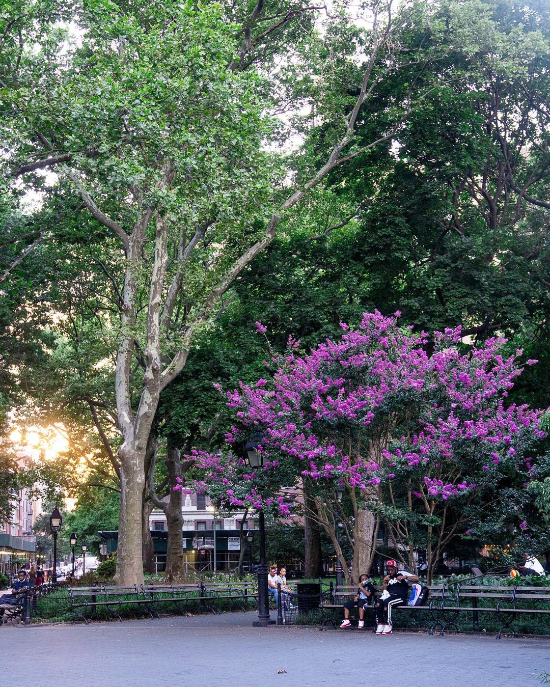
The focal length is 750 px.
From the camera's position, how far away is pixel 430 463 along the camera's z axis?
15109 millimetres

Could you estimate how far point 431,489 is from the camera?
1438 cm

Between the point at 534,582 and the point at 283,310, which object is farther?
the point at 283,310

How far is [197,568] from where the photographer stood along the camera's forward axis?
58.9 metres

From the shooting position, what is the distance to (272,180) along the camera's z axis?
2298 cm

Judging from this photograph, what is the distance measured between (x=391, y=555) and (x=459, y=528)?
359 inches

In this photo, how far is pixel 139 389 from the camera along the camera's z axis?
29719mm

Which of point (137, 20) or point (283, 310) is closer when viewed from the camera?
point (137, 20)

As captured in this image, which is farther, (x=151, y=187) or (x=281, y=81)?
(x=281, y=81)

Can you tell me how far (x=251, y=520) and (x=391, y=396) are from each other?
149 ft

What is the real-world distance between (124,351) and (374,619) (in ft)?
33.6

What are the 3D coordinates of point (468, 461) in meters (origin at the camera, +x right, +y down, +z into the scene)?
(3.97, 2.41, 15.47)

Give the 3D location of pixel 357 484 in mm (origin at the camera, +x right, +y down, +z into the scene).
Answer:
(1603, 2733, 14602)

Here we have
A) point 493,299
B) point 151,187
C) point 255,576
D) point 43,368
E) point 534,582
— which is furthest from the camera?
point 255,576

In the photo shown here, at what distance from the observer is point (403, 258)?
76.2ft

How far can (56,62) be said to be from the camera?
1872 cm

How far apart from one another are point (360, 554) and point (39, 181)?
550 inches

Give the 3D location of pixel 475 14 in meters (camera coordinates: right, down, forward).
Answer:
(5.92, -9.71, 22.22)

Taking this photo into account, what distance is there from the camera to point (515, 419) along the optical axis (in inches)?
644

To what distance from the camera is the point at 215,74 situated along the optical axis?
1705 cm

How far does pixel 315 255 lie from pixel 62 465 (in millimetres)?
16056

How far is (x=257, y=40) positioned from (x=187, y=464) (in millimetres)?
15447

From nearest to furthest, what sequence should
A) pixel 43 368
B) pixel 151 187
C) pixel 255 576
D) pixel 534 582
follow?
pixel 534 582, pixel 151 187, pixel 43 368, pixel 255 576
